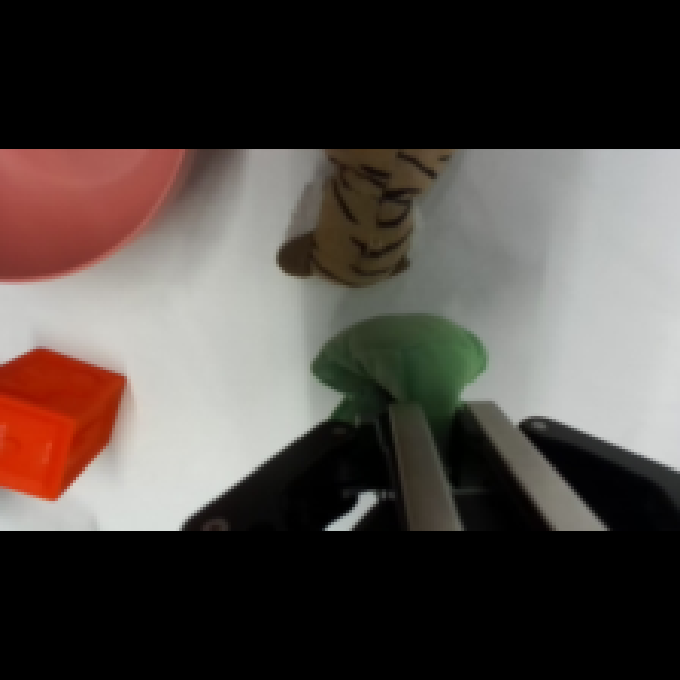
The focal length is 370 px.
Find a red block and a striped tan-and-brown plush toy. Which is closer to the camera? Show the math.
Red block: pixel (59, 414), depth: about 18.9 cm
Striped tan-and-brown plush toy: pixel (362, 235), depth: about 14.7 cm
Comparison: 14.7 < 18.9
Closer: striped tan-and-brown plush toy
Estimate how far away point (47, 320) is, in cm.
21.8
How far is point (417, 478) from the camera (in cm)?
8.1
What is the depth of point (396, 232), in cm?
15.0
